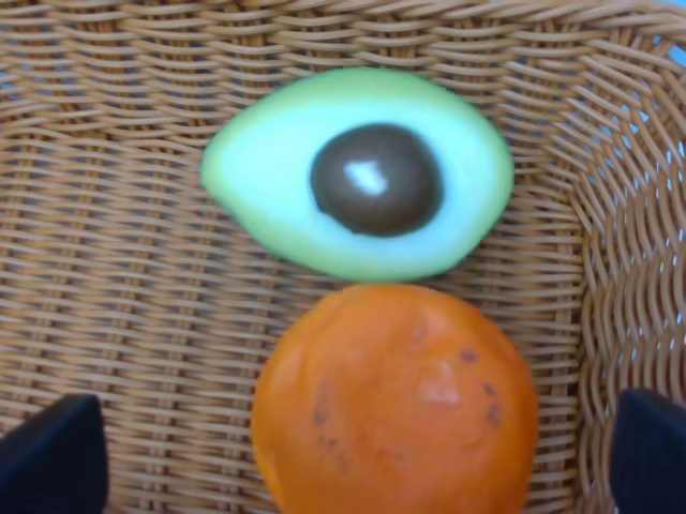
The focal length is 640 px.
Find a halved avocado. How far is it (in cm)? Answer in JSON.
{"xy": [359, 172], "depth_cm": 17.7}
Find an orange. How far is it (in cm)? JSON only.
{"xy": [397, 402], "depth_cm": 15.2}
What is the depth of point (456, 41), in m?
0.20
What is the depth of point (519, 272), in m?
0.22
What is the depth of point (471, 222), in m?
0.19
